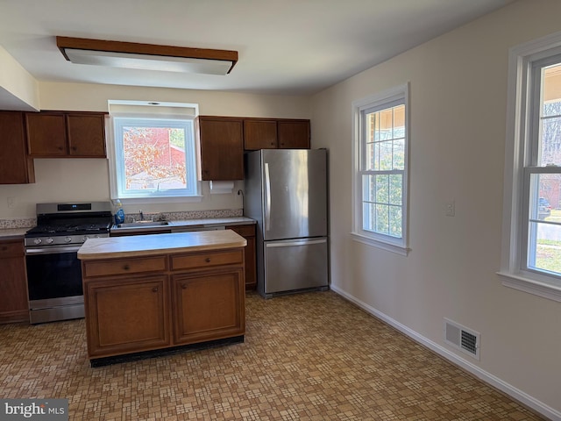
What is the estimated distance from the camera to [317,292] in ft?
14.8

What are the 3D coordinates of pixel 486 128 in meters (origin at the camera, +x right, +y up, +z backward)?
(1.33, 0.53, -2.45)

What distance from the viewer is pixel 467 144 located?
8.50 ft

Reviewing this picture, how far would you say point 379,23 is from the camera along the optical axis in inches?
99.1

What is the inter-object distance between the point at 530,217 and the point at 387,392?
140cm

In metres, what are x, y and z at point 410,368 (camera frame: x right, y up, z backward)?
(0.94, -1.14, -2.71)

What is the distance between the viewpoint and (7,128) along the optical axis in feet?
12.4

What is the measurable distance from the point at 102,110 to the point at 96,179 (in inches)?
30.7

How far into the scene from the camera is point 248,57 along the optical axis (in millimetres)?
3215

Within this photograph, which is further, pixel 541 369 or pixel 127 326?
pixel 127 326

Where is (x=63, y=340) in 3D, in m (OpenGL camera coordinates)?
(-1.89, -1.14, -3.29)

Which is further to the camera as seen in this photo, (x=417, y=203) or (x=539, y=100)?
(x=417, y=203)

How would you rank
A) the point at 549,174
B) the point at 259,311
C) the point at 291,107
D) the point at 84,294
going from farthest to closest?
the point at 291,107 > the point at 259,311 > the point at 84,294 > the point at 549,174

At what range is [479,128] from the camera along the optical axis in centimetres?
249

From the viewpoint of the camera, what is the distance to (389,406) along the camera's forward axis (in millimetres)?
2287

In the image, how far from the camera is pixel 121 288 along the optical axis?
108 inches

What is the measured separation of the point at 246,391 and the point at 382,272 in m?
1.74

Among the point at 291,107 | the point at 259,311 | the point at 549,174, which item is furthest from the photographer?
the point at 291,107

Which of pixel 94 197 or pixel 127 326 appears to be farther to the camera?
pixel 94 197

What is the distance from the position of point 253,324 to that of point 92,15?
2.74 metres

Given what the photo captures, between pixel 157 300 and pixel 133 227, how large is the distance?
1.43m

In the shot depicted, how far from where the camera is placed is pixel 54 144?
12.9 ft

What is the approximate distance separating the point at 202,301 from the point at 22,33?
89.6 inches
